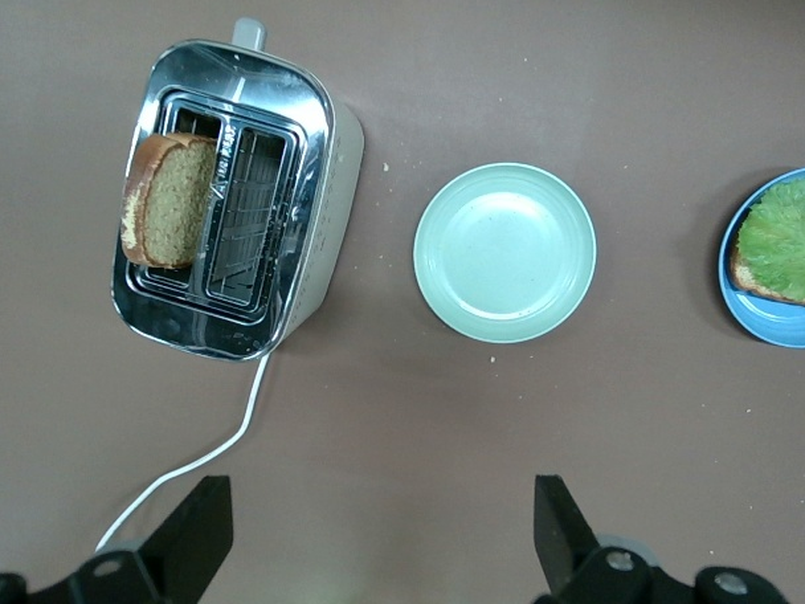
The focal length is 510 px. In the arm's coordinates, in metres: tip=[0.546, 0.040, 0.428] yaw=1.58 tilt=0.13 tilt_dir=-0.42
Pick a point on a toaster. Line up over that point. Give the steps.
Toaster: at (287, 139)
Going straight down, the gripper lands at: (428, 268)
Error right in the picture ≈ -0.100 m
Error up in the picture ≈ 0.130 m
Picture right, in the arm's axes = (cos(yaw), sin(yaw)) = (cos(1.58), sin(1.58)) = (-0.009, 1.000)
Picture up, in the arm's axes = (-sin(yaw), cos(yaw)) = (-1.000, -0.009)
Move = error right × picture right + error up × picture up = -0.100 × (-0.009, 1.000) + 0.130 × (-1.000, -0.009) = (-0.129, -0.101) m
Goal = tip + move = (0.546, 0.040) + (-0.129, -0.101) = (0.417, -0.061) m
Length of the move = √((-0.129)² + (-0.101)²) = 0.164 m
Lined up already (within 0.02 m)? 0.164 ≥ 0.02, so no
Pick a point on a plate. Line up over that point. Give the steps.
Plate: at (506, 236)
Going straight down, the gripper lands at: (428, 268)
Error right in the picture ≈ 0.087 m
Error up in the picture ≈ 0.034 m
Picture right, in the arm's axes = (cos(yaw), sin(yaw)) = (cos(1.58), sin(1.58)) = (-0.009, 1.000)
Picture up, in the arm's axes = (-sin(yaw), cos(yaw)) = (-1.000, -0.009)
Move = error right × picture right + error up × picture up = 0.087 × (-0.009, 1.000) + 0.034 × (-1.000, -0.009) = (-0.035, 0.087) m
Goal = tip + move = (0.546, 0.040) + (-0.035, 0.087) = (0.511, 0.127) m
Length of the move = √((-0.035)² + 0.087²) = 0.094 m
Lined up already (within 0.02 m)? 0.094 ≥ 0.02, so no
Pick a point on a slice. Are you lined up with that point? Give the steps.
Slice: at (164, 200)
Going straight down, the gripper lands at: (428, 268)
Error right in the picture ≈ -0.187 m
Error up in the picture ≈ 0.087 m
Picture right, in the arm's axes = (cos(yaw), sin(yaw)) = (cos(1.58), sin(1.58)) = (-0.009, 1.000)
Picture up, in the arm's axes = (-sin(yaw), cos(yaw)) = (-1.000, -0.009)
Move = error right × picture right + error up × picture up = -0.187 × (-0.009, 1.000) + 0.087 × (-1.000, -0.009) = (-0.085, -0.188) m
Goal = tip + move = (0.546, 0.040) + (-0.085, -0.188) = (0.461, -0.148) m
Length of the move = √((-0.085)² + (-0.188)²) = 0.206 m
Lined up (within 0.02 m)? 0.206 ≥ 0.02, so no
